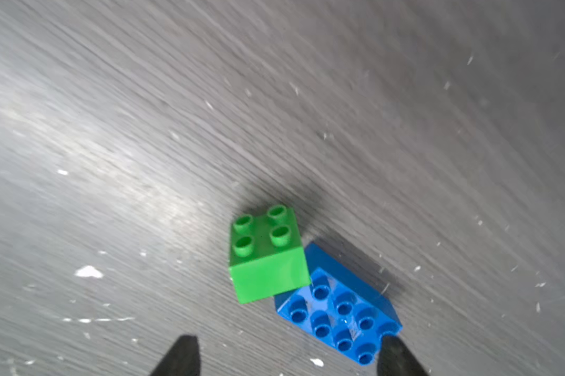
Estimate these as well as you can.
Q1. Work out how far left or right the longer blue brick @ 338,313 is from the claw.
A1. 1.7 centimeters to the right

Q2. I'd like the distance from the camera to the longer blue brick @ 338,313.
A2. 17.1 centimeters

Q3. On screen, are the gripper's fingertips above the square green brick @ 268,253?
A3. no

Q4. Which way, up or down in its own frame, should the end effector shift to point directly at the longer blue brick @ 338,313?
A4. down

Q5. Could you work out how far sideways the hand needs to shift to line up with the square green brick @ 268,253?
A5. 1.4 centimeters to the left

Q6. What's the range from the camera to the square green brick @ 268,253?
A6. 14.4 centimeters

